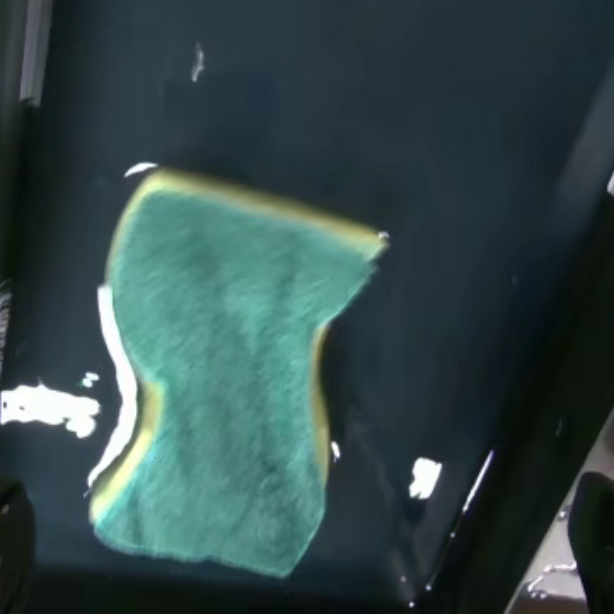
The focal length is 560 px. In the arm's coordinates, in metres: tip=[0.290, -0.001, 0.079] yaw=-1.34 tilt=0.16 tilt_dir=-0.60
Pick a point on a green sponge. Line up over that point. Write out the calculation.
Green sponge: at (236, 270)
Where the gripper would land: (273, 359)
Error right in the image ≈ -0.010 m
Error up in the image ≈ 0.025 m
Image right, in the arm's axes = (cos(yaw), sin(yaw)) = (cos(-1.34), sin(-1.34)) = (0.229, -0.973)
Image up, in the arm's axes = (-sin(yaw), cos(yaw)) = (0.973, 0.229)
Move = error right × image right + error up × image up = -0.010 × (0.229, -0.973) + 0.025 × (0.973, 0.229) = (0.022, 0.015) m
New position = tip + move = (0.290, -0.001) + (0.022, 0.015) = (0.312, 0.014) m
Length of the move = √(0.022² + 0.015²) = 0.027 m
Lined up before the move (within 0.02 m)? 0.027 ≥ 0.02, so no
